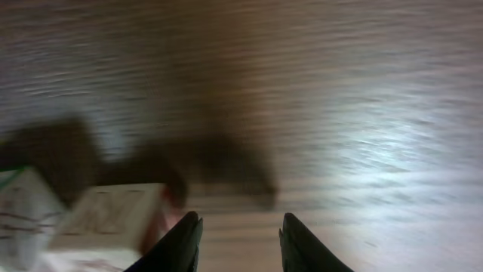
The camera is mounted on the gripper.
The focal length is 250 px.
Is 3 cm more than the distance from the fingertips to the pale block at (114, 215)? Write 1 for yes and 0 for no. 0
